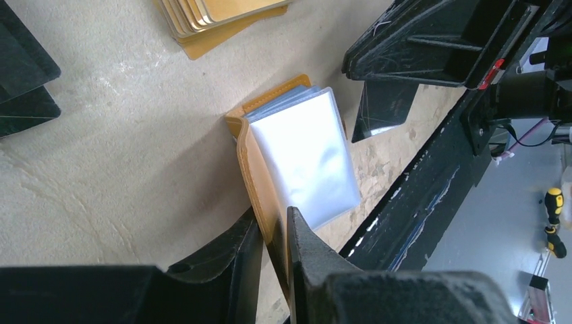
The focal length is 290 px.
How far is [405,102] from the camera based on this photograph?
203 mm

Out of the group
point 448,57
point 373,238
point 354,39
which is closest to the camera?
point 448,57

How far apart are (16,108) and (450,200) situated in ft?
1.334

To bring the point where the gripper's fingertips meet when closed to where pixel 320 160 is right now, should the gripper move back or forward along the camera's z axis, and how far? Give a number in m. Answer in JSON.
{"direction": "forward", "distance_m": 0.041}

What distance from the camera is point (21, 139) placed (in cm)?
12.7

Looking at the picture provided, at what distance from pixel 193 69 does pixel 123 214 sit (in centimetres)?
9.0

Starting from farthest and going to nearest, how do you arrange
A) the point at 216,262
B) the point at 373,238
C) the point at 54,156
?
the point at 373,238
the point at 54,156
the point at 216,262

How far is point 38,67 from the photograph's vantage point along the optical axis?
10.4 cm

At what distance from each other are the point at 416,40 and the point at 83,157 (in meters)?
0.184

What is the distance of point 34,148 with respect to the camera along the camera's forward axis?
130mm

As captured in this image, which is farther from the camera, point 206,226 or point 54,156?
point 206,226

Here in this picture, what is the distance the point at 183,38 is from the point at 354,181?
0.142m

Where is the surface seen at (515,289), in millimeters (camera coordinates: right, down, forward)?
(442, 246, 565)

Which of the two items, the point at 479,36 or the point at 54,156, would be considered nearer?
the point at 54,156

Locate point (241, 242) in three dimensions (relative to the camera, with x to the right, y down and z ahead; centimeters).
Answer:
(-1.6, 2.5, 9.3)

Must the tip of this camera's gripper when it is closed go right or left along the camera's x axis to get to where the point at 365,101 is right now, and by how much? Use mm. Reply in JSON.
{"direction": "right", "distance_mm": 57}

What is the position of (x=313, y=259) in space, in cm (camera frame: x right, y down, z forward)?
(0.6, 2.6, 8.0)

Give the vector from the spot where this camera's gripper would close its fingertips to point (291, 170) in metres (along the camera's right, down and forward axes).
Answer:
(0.009, -0.021, 0.033)

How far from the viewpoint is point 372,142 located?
275 millimetres

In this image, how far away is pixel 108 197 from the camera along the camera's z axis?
0.490 feet

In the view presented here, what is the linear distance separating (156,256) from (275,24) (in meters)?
0.168

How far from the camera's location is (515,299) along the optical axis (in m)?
0.570

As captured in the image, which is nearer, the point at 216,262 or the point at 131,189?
the point at 216,262

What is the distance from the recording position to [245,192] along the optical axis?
19.8 centimetres

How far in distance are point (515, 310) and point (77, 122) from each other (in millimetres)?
778

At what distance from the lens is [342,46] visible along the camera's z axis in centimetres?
24.1

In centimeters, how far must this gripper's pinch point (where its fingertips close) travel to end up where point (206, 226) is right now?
5.9
